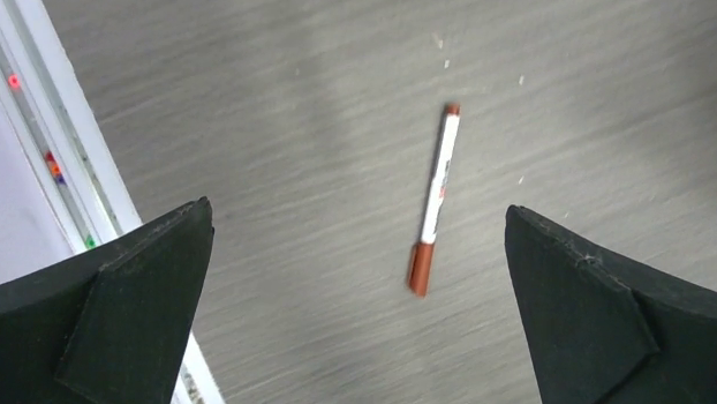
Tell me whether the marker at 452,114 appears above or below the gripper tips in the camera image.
Above.
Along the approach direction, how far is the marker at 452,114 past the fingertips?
Approximately 0.168m.
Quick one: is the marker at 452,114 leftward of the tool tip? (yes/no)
no
